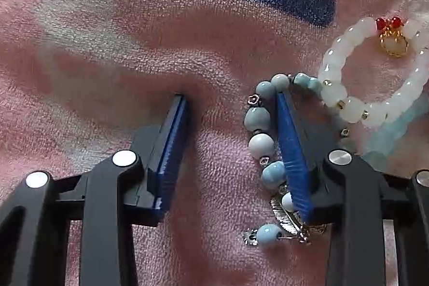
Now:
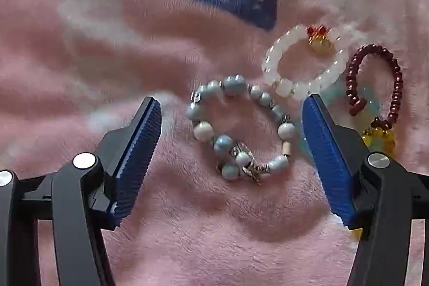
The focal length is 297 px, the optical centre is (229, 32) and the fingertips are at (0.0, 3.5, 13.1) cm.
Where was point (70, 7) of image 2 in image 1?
[49, 11]
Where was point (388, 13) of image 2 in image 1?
out of view
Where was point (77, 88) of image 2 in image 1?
[59, 118]
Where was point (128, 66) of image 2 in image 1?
[123, 87]
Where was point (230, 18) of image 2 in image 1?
[269, 13]
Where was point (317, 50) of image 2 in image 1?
[391, 52]
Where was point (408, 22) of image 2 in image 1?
out of view
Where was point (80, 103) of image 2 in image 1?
[63, 138]
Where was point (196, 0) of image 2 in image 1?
out of view
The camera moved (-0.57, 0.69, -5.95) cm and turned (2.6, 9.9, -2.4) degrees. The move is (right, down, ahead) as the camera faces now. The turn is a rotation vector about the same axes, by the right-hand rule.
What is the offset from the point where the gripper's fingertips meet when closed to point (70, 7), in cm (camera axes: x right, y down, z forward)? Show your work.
Same point in image 1: (49, 11)
Lens distortion: significant, but it mostly cancels in the depth
Corrected for the turn = (49, 11) rotated by (-2.6, -9.9, 2.4) degrees = (-29, 13)
Disparity in x = -29 - 70 = -99 px
Pixels from centre = -29 - 229 = -258 px
Depth = (focal length · move right - pixels from centre · move ahead) / disparity = (297 · (-0.57) - (-258) · (-5.95)) / (-99) = (-169.29 - 1535.1) / (-99) = -1704.39 / (-99) = 17.2 cm
Right of the camera ≈ -10.3 cm
Down from the camera ≈ -1.7 cm
Offset = (right, down, depth) - fingertips = (-10.3, -1.7, 17.2) - (0.0, 3.5, 13.1) = (-10.3, -5.2, 4.1) cm
Between the fingers? no
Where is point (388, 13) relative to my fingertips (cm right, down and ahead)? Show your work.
Same point in image 1: out of view, so can't triangulate
Depth ≈ 23.3 cm
Right of the camera ≈ 13.9 cm
Down from the camera ≈ -1.7 cm
Offset = (right, down, depth) - fingertips = (13.9, -1.7, 23.3) - (0.0, 3.5, 13.1) = (13.9, -5.2, 10.2) cm
Between the fingers? no
